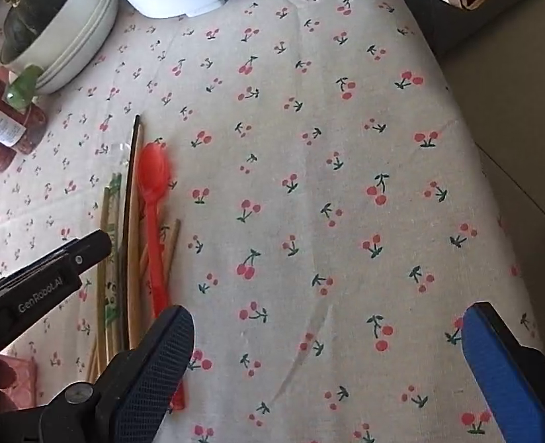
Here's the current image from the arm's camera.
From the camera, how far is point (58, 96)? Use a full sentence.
Point (58, 96) sits 413 millimeters from the camera.
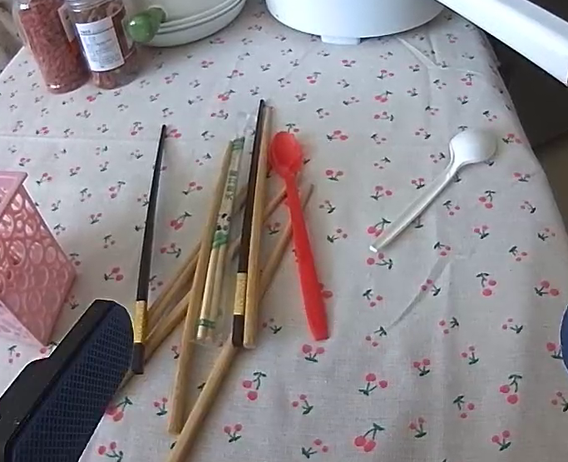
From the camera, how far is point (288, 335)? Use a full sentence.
Point (288, 335) sits 316 millimeters from the camera.
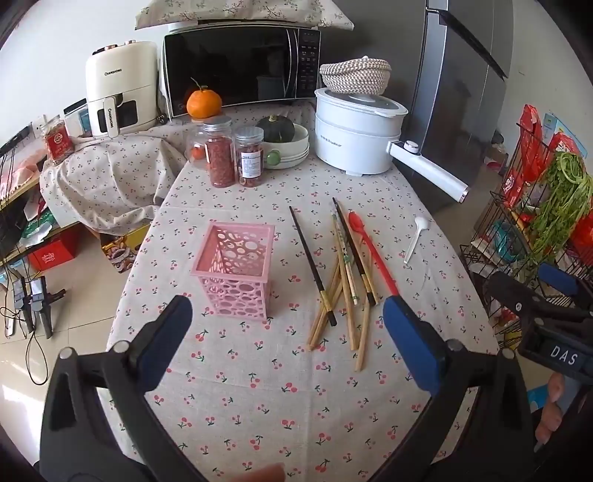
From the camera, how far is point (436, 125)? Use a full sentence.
Point (436, 125) sits 505 millimeters from the camera.
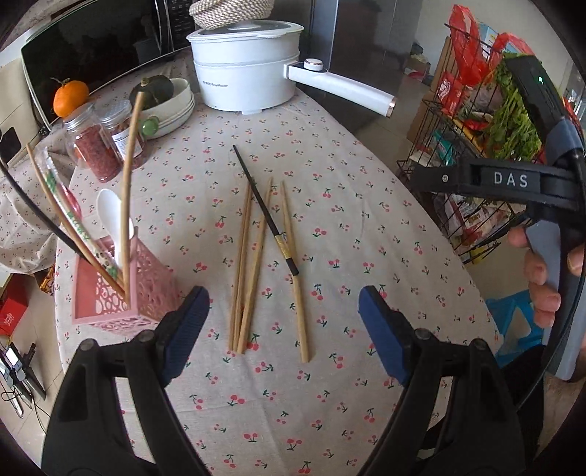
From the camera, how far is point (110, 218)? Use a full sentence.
Point (110, 218) sits 135 millimeters from the camera.
